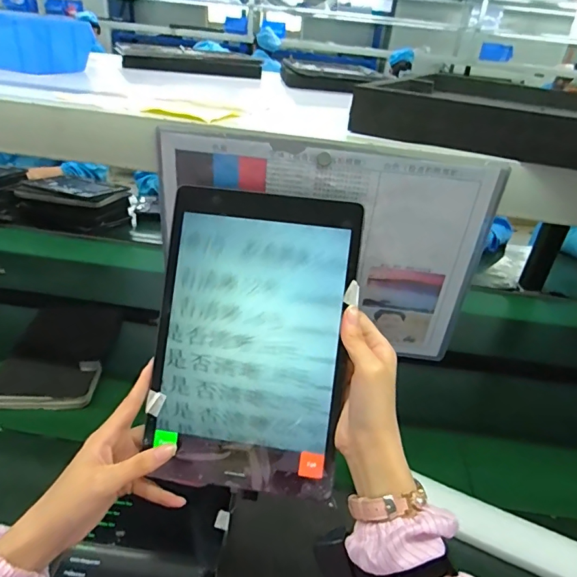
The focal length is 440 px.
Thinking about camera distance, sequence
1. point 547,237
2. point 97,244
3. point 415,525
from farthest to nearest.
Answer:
point 97,244 > point 547,237 > point 415,525

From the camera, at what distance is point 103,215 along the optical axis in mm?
1306

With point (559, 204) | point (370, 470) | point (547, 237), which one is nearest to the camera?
point (370, 470)

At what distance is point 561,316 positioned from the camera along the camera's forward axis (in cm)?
118.9

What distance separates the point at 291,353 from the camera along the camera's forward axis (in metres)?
0.383

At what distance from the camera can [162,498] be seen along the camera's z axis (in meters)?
0.391

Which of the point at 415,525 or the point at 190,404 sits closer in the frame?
the point at 415,525

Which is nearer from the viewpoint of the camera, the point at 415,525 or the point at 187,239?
the point at 415,525

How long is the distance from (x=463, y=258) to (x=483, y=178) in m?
0.081

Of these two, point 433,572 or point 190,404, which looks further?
point 190,404

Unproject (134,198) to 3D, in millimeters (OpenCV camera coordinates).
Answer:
(-536, -314, 1514)

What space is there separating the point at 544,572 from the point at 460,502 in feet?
0.385

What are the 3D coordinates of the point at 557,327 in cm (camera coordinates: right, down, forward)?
(70.9, 10.4, 114.8)

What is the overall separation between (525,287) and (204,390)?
3.817 ft

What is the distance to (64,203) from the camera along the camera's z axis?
1265mm

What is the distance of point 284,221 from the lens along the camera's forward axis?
0.393 metres

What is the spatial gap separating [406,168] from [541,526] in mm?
527

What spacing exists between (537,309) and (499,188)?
3.241 ft

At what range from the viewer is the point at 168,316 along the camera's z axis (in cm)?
39.6

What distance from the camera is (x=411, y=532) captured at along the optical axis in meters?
0.297

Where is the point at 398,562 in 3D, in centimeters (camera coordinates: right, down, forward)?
(7.4, 18.5, 29.4)

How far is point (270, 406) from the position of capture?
384 mm

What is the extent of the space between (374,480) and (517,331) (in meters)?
0.988
